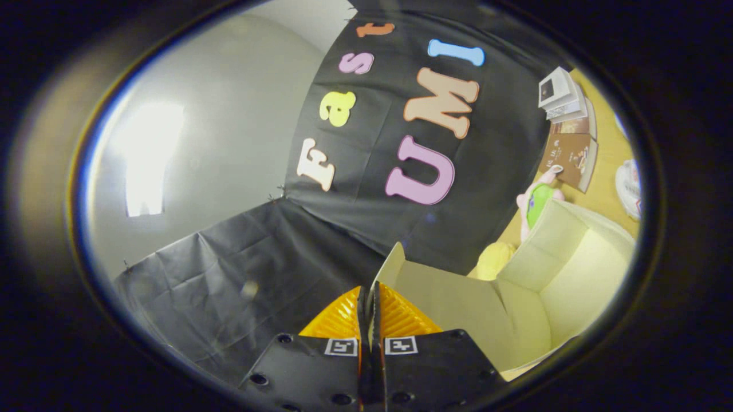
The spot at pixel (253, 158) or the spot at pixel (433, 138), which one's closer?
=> the spot at pixel (433, 138)
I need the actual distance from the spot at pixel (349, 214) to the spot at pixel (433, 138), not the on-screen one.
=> around 67 centimetres
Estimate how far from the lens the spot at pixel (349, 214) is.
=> around 111 centimetres
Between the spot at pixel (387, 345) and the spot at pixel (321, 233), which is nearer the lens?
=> the spot at pixel (387, 345)
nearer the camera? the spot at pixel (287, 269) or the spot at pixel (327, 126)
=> the spot at pixel (287, 269)
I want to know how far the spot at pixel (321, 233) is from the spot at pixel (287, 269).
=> around 33 centimetres
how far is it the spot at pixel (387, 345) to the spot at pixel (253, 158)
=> around 148 centimetres
